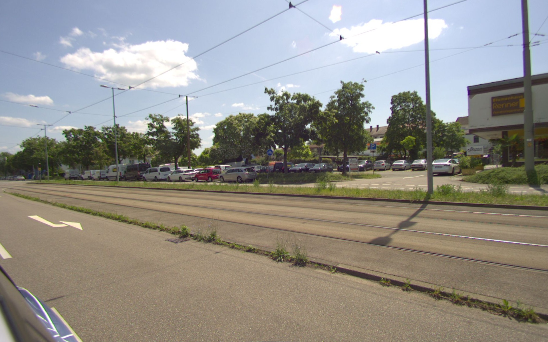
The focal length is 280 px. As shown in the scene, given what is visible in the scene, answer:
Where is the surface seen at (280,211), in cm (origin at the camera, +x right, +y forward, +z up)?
(34, 912, -131)

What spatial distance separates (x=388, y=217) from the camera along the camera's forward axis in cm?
734

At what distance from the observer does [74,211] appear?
458 inches

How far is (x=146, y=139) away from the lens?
128 ft

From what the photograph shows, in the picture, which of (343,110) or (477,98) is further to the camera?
(343,110)

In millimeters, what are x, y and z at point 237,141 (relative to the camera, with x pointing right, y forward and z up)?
(-7250, 64186, 6188)

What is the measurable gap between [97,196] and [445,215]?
768 inches

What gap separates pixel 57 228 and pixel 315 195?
8995 millimetres

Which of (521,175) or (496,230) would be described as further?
(521,175)

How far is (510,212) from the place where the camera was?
7377mm

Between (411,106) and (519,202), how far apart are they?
4844 centimetres

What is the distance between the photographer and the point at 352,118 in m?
31.0

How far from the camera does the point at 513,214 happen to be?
287 inches

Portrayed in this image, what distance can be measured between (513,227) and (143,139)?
132 ft

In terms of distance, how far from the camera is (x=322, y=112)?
25.7 m

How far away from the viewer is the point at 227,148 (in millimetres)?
61745

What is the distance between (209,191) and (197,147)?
2355 cm

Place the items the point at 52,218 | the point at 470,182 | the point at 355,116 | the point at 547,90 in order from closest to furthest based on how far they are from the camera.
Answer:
1. the point at 52,218
2. the point at 470,182
3. the point at 547,90
4. the point at 355,116

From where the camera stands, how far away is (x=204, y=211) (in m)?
9.74

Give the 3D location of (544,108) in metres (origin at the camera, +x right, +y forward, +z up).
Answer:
(19.39, 20.09, 4.22)

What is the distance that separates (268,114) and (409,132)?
30.7 m

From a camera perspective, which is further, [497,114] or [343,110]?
[343,110]

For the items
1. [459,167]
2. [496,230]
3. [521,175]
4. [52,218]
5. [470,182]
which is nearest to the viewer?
[496,230]
